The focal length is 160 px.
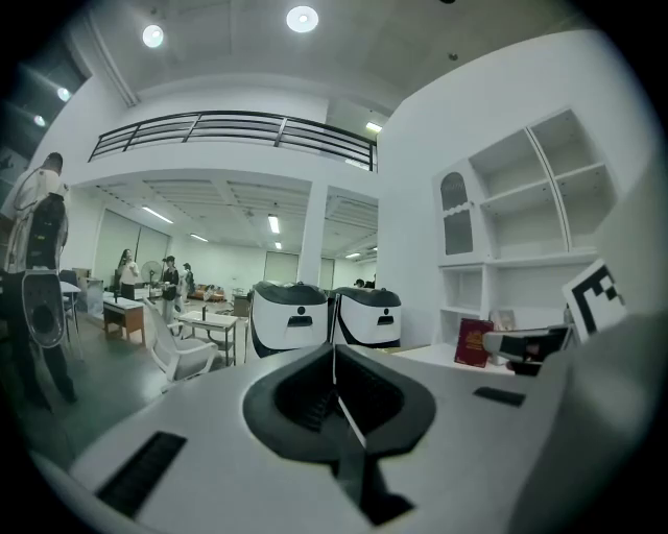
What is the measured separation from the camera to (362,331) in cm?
114.0

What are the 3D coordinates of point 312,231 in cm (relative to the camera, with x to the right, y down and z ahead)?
(-24.5, -42.7, 188.2)

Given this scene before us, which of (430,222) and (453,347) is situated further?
(430,222)

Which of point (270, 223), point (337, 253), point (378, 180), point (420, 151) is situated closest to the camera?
point (420, 151)

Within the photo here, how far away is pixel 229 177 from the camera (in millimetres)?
1768

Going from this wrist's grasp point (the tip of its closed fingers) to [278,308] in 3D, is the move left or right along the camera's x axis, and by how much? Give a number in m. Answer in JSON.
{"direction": "left", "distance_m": 0.346}

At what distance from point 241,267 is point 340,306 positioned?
219.01 inches

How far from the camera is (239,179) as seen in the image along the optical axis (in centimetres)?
183.3

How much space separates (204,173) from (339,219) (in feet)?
9.13

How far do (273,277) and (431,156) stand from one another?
5594 mm

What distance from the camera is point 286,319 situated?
941mm

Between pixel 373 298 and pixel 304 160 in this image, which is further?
pixel 304 160

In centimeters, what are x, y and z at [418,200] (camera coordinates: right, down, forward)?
(87.8, -67.4, 144.4)

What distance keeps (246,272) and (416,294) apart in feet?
19.43

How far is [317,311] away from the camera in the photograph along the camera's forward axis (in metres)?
1.07

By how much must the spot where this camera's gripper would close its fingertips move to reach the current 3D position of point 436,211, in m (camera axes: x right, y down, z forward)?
(0.699, -0.427, 0.818)

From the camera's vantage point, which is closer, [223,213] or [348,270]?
[223,213]

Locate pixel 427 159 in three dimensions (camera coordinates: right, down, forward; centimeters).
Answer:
(96.9, -109.8, 129.0)

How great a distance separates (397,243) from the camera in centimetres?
174.1

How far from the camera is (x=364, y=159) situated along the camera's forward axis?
2.45 metres

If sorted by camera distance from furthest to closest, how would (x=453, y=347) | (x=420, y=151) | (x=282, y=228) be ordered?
(x=282, y=228) → (x=420, y=151) → (x=453, y=347)

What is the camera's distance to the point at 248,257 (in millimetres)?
5678

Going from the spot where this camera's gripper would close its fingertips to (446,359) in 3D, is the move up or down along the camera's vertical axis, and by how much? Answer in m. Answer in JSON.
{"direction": "down", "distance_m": 0.429}

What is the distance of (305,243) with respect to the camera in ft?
6.07

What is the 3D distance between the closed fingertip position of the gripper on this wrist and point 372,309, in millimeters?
1130

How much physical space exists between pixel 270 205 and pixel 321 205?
179.3 centimetres

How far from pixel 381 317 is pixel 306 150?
255.7 cm
